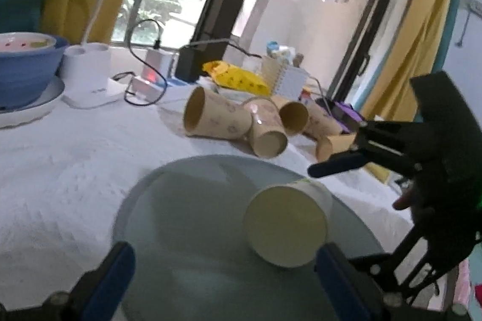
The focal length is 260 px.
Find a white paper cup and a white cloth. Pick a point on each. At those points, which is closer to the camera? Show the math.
White paper cup: pixel (289, 224), depth ≈ 20.4 cm
White cloth: pixel (14, 200), depth ≈ 16.7 cm
Comparison: 16.7 < 20.4
Closer to the camera: white cloth
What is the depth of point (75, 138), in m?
0.268
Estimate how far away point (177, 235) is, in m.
0.212
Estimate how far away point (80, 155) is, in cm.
24.8
